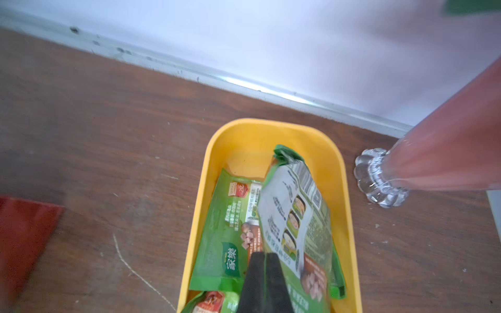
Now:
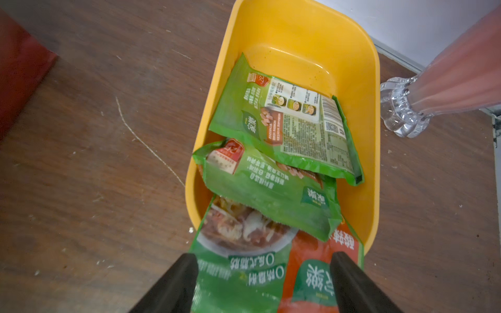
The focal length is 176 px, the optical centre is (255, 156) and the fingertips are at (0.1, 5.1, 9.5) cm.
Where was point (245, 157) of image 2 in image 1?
[226, 304]
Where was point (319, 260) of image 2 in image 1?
out of view
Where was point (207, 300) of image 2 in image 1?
out of view
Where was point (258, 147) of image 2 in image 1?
[237, 288]
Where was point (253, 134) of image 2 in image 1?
[232, 274]
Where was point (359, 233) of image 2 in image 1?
out of view
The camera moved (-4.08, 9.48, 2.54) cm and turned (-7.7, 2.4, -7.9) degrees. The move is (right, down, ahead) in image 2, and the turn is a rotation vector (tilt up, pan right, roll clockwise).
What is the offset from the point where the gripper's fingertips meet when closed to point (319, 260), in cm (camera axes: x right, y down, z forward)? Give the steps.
In image 1: out of view, so can't triangulate
Depth by eye ≈ 12.8 cm
Right of the camera ≈ 4.7 cm
Down from the camera ≈ 7.1 cm
Offset = (right, down, depth) - fingertips = (4.7, 7.1, 12.8) - (0.1, 5.1, 9.5) = (4.6, 2.0, 3.3) cm
If I closed now, would that point be between the fingertips? no
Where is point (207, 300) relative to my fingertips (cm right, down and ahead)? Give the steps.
In image 1: out of view, so can't triangulate
Depth by eye ≈ 10.5 cm
Right of the camera ≈ -2.9 cm
Down from the camera ≈ 8.0 cm
Offset = (right, down, depth) - fingertips = (-2.9, 8.0, 10.5) - (0.1, 5.1, 9.5) = (-3.0, 2.9, 1.0) cm
If I closed now, would that point be between the fingertips? no
